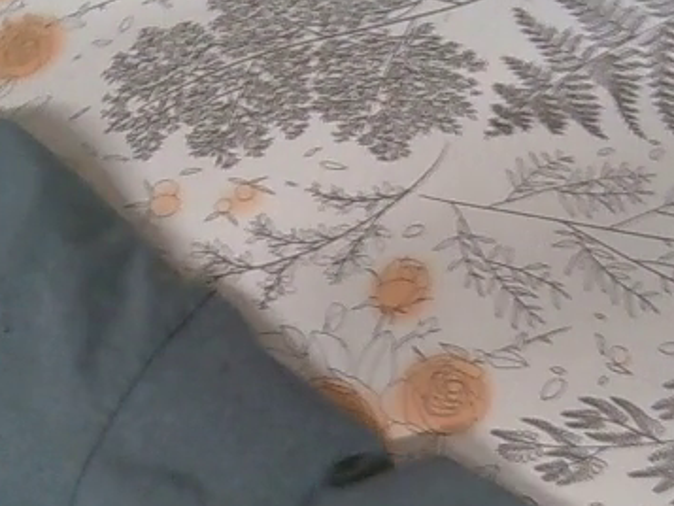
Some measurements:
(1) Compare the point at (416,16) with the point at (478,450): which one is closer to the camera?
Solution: The point at (478,450).
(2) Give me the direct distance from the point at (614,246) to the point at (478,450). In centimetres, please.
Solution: Around 8.1 centimetres.
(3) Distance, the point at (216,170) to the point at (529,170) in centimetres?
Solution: About 11.2 centimetres apart.
